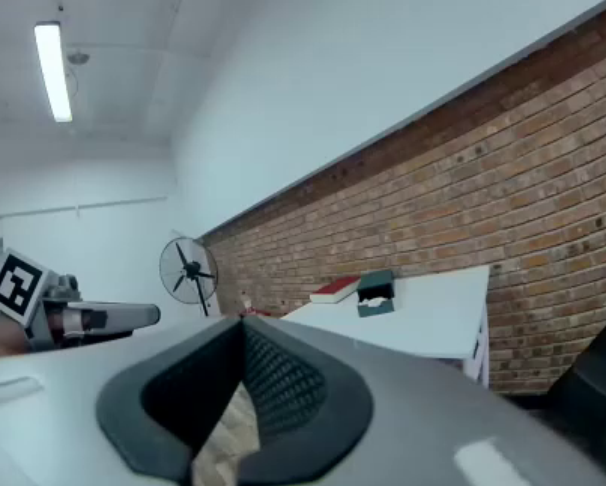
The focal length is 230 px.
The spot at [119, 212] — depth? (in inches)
90.8 in
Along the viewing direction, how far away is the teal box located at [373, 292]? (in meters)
0.988 m
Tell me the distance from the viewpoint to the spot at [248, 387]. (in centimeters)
10.4 cm
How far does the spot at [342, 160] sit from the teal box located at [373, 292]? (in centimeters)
72.3 cm
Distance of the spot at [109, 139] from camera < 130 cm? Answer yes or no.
No
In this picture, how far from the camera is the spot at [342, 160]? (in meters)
1.254 m
